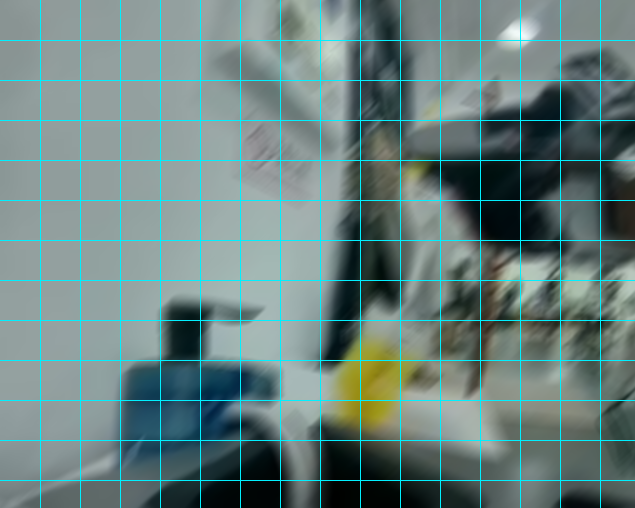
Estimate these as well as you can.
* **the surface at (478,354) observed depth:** 0.905 m
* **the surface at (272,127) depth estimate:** 0.531 m
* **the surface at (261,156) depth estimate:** 0.503 m
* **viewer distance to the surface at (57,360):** 0.190 m
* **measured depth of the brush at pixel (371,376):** 0.194 m
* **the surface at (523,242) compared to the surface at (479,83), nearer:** the surface at (523,242)
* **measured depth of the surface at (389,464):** 0.064 m
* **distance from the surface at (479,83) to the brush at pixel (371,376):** 6.688 m
